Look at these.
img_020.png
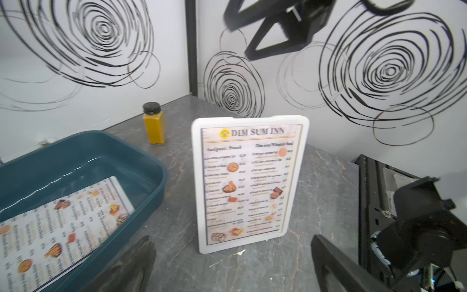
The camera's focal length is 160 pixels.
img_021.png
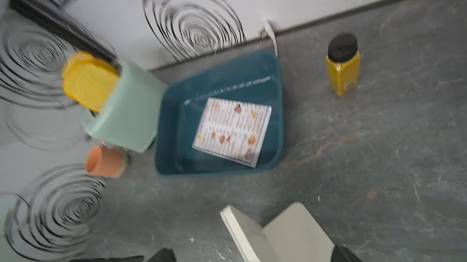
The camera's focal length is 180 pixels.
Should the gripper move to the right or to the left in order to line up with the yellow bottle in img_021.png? right
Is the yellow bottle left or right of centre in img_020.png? left
